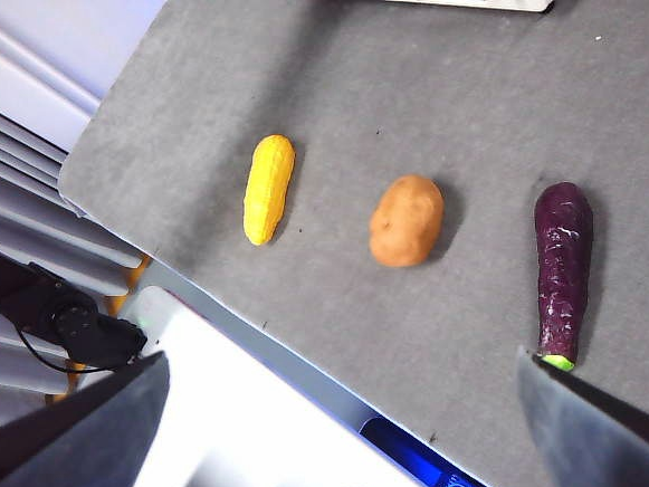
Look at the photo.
The remaining forward travel before the fingers are even with the eggplant is 24.6 cm.
Relative to the jaws, the side-to-side position of the eggplant is 16.6 cm to the right.
